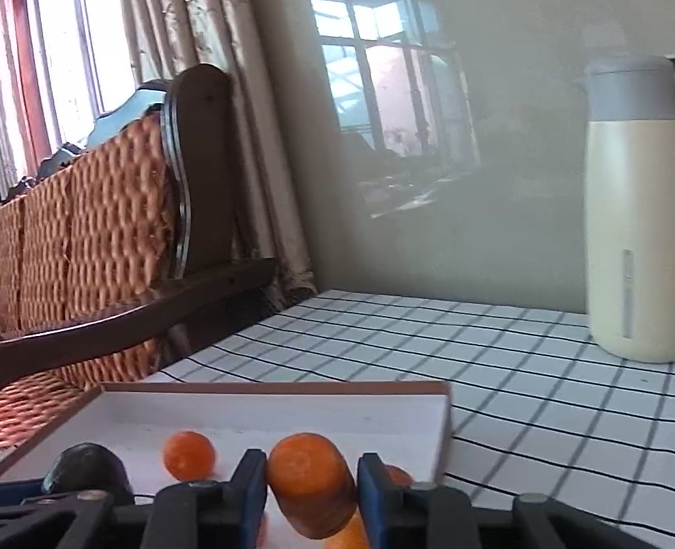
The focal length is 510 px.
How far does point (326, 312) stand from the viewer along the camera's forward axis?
70.6 centimetres

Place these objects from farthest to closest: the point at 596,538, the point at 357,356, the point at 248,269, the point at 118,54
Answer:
the point at 118,54 > the point at 248,269 > the point at 357,356 > the point at 596,538

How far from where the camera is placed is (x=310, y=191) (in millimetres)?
831

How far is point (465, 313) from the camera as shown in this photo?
60.8 centimetres

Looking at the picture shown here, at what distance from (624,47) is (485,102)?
19.3 centimetres

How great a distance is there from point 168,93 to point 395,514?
2.581 feet

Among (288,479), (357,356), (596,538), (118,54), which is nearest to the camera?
(596,538)

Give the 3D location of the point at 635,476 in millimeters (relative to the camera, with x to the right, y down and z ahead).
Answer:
(195, 122, 269)

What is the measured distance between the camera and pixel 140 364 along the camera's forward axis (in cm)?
80.5

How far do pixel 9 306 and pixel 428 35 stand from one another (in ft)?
5.33

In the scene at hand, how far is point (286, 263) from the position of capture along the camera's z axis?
845 mm

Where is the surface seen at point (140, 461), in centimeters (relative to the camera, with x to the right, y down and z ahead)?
(-16.8, 15.5, 38.8)

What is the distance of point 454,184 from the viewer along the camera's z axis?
656 mm

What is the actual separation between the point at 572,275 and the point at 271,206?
18.88 inches

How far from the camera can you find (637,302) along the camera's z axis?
39.3cm

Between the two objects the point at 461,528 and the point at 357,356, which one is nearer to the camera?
the point at 461,528

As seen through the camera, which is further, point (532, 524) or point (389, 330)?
point (389, 330)

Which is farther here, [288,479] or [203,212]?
[203,212]

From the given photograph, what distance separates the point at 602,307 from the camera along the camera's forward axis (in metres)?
0.43

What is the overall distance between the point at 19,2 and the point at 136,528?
2453 millimetres

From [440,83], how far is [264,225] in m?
0.37

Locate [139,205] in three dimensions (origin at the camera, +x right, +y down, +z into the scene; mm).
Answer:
(-330, -123, 811)

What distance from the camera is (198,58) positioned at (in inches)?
32.50
